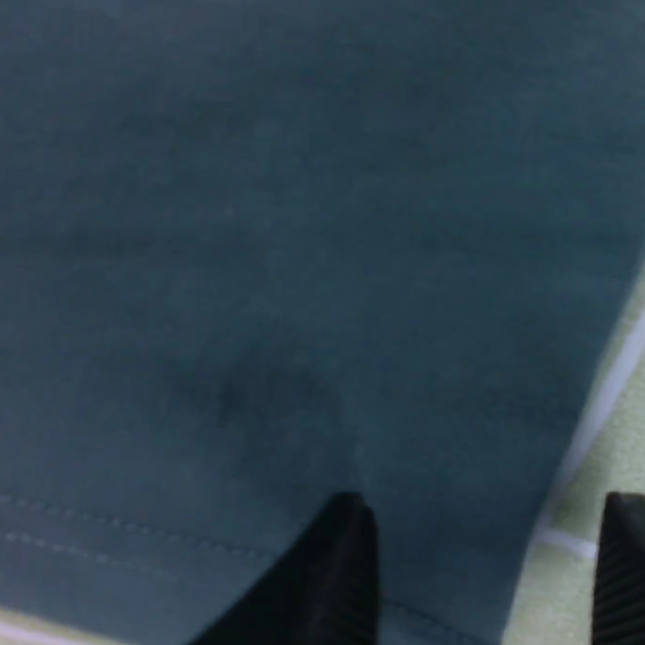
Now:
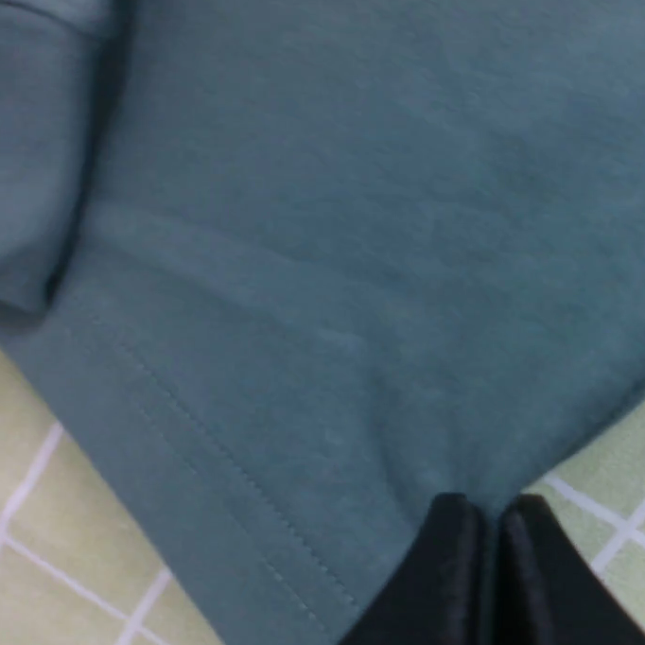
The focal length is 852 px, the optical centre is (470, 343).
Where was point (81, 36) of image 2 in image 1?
out of view
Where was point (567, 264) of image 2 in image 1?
[336, 198]
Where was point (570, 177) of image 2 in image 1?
[292, 57]
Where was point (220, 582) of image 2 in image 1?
out of view
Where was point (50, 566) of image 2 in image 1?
out of view
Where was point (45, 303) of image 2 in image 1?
out of view
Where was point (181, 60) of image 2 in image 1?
out of view
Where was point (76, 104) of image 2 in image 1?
out of view
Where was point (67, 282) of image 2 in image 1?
out of view
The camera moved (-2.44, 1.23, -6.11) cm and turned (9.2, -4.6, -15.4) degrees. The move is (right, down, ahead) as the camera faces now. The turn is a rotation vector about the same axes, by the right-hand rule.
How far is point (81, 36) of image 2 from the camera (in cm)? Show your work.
Match in image 1: out of view, so can't triangulate
Estimated depth ≈ 16.2 cm
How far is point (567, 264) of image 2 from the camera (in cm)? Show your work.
Match in image 1: (336, 198)
Lens distortion: small
Corrected for the turn = (336, 198) rotated by (-9.2, 4.6, 15.4) degrees = (430, 315)
Parallax in x = 430 - 567 = -137 px
Pixels from centre = 430 - 470 = -40 px
Depth = (focal length * move right - pixels from centre * move ahead) / parallax = (852 * (-2.44) - (-40) * (-6.11)) / (-137) = (-2078.88 - 244.4) / (-137) = -2323.28 / (-137) = 17.0 cm
